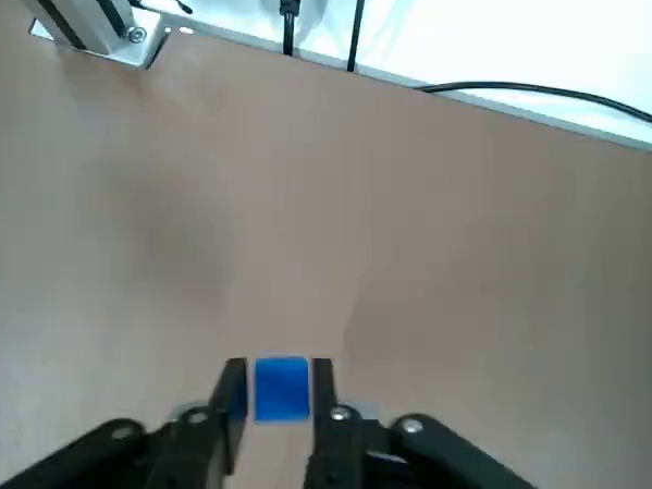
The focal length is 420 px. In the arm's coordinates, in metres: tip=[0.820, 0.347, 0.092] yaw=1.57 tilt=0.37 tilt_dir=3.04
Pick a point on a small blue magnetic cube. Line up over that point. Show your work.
Small blue magnetic cube: pixel (280, 387)
Where the gripper would land: (282, 377)
Offset right in the image ≈ 0.000 m
Offset up in the image ≈ -0.002 m
Image right, in the arm's axes = (cos(yaw), sin(yaw)) = (cos(1.57), sin(1.57)) = (0.001, 1.000)
Image up, in the arm's axes = (-sin(yaw), cos(yaw)) = (-1.000, 0.001)
Move = offset right × image right + offset up × image up = 0.000 × (0.001, 1.000) + (-0.002) × (-1.000, 0.001) = (0.002, 0.000) m
Target = tip + move = (0.820, 0.347) + (0.002, 0.000) = (0.822, 0.347) m
Length of the move = √(0.002² + 0.000²) = 0.002 m
Lined up before moving (within 0.02 m)? 0.002 < 0.02, so yes
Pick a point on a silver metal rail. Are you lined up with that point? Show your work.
Silver metal rail: pixel (87, 15)
Where the gripper would land: (282, 377)
Offset right in the image ≈ -0.109 m
Offset up in the image ≈ 0.189 m
Image right, in the arm's axes = (cos(yaw), sin(yaw)) = (cos(1.57), sin(1.57)) = (0.001, 1.000)
Image up, in the arm's axes = (-sin(yaw), cos(yaw)) = (-1.000, 0.001)
Move = offset right × image right + offset up × image up = -0.109 × (0.001, 1.000) + 0.189 × (-1.000, 0.001) = (-0.189, -0.109) m
Target = tip + move = (0.820, 0.347) + (-0.189, -0.109) = (0.631, 0.238) m
Length of the move = √((-0.189)² + (-0.109)²) = 0.218 m
Lined up (within 0.02 m)? 0.218 ≥ 0.02, so no
